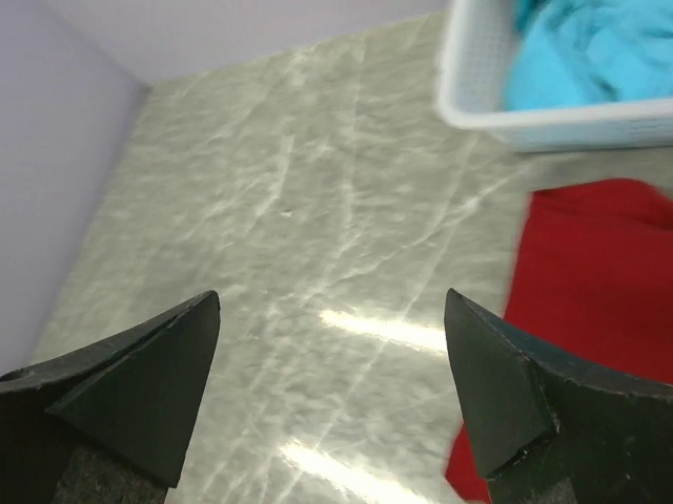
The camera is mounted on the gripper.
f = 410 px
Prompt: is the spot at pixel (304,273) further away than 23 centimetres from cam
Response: yep

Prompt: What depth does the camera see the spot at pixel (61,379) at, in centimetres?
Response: 7.0 centimetres

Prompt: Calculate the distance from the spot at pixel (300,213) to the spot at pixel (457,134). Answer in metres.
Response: 0.207 metres

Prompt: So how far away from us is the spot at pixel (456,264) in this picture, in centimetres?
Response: 39.0 centimetres

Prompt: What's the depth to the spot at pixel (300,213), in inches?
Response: 20.4 inches

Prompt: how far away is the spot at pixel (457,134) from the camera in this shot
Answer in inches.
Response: 17.3 inches

